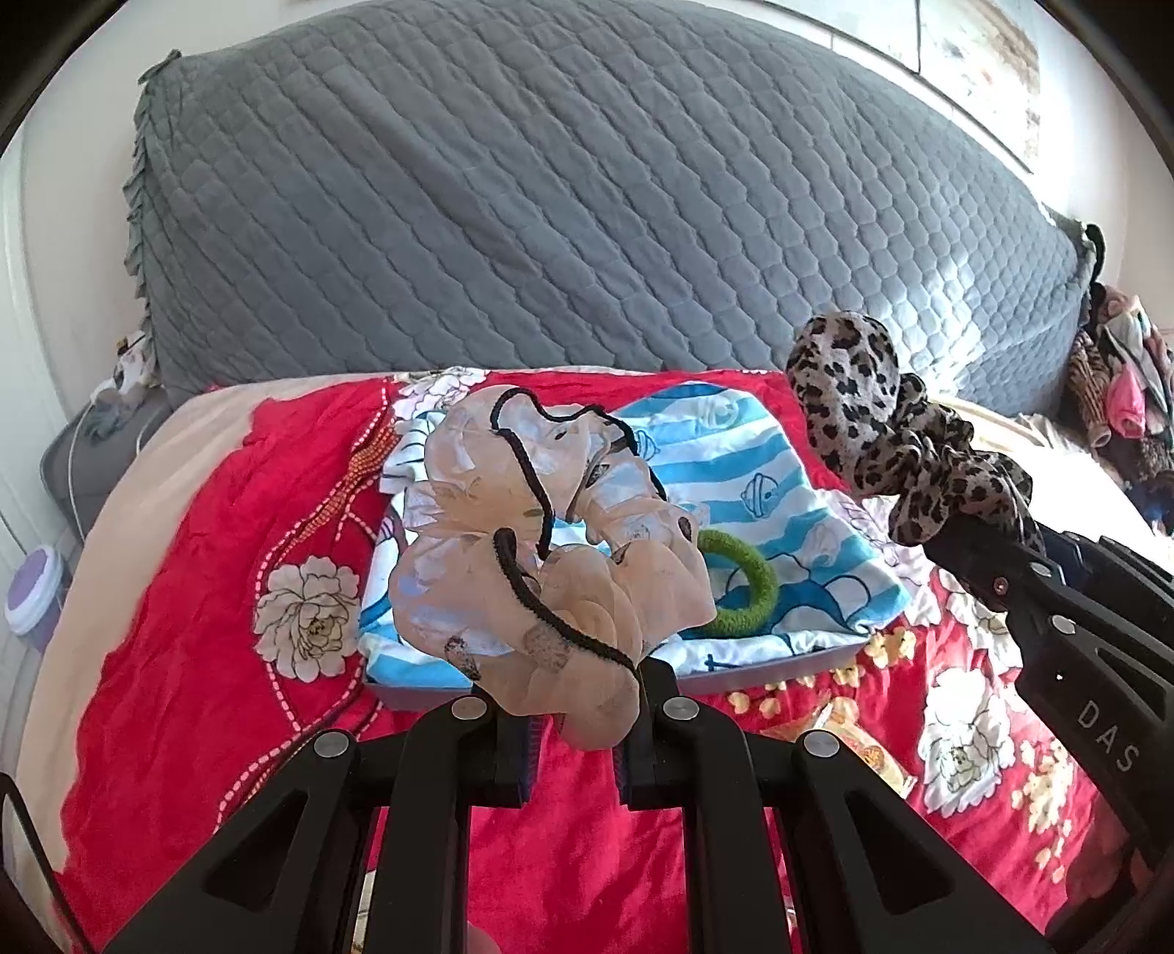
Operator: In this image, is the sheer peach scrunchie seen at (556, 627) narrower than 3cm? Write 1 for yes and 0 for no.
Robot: 0
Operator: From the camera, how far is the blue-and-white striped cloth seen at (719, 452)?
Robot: Around 36.9cm.
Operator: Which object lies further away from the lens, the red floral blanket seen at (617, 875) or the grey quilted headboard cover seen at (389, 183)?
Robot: The grey quilted headboard cover.
